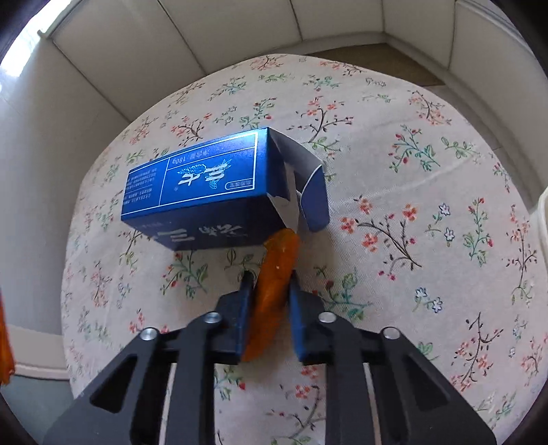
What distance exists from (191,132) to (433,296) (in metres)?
0.254

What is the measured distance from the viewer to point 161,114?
0.779 feet

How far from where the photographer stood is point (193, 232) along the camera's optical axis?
125mm

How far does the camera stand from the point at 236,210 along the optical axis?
0.323 ft

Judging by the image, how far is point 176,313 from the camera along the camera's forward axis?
141 millimetres

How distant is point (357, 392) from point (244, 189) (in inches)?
3.42

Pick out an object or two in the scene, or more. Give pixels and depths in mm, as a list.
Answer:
- blue box [205,191]: 97 mm

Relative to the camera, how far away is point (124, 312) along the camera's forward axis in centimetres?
15.6

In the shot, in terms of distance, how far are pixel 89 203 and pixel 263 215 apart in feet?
1.027

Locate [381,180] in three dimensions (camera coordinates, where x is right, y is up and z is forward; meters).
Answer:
(0.077, 0.032, 0.129)

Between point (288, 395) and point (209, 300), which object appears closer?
point (288, 395)

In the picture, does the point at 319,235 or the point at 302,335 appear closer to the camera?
the point at 302,335

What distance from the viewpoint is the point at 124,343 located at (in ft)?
0.473

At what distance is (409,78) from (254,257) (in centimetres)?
80.2

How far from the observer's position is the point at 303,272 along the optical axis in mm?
126

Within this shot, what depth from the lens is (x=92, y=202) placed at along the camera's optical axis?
9.25 inches

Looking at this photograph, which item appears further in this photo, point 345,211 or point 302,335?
point 345,211

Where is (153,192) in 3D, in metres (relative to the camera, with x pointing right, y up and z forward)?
(-0.068, 0.020, 0.110)
